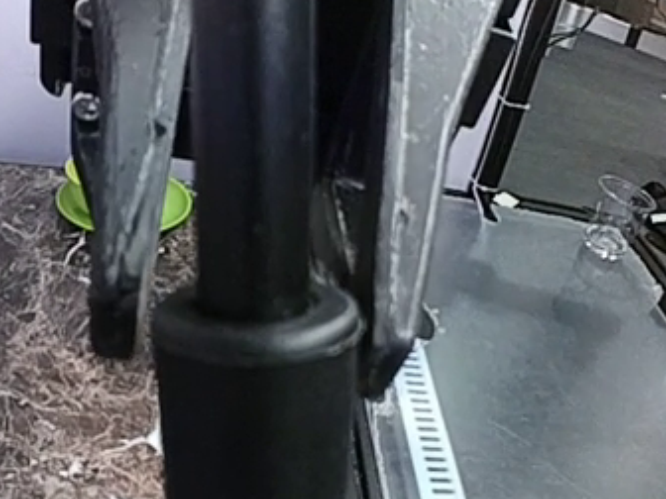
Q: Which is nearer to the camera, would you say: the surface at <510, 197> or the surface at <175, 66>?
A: The surface at <175, 66>.
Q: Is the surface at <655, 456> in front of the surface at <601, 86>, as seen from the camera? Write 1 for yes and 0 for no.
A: 1
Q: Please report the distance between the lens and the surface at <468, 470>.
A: Approximately 52.8 cm.
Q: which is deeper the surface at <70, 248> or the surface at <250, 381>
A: The surface at <70, 248>.
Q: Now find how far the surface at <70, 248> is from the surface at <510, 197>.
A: Approximately 62.7 cm.
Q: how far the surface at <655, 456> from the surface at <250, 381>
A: Approximately 65.2 cm.
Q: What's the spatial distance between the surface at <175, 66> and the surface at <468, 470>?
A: Approximately 50.3 cm.
